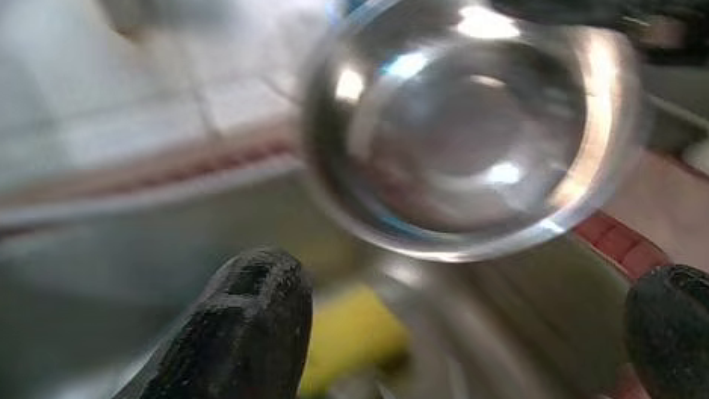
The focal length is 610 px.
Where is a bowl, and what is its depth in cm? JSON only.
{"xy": [467, 129], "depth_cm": 27.0}
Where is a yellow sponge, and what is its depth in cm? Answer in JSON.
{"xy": [356, 336], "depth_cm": 47.5}
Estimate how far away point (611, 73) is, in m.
0.247
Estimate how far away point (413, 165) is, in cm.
27.0
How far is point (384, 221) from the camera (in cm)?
25.4
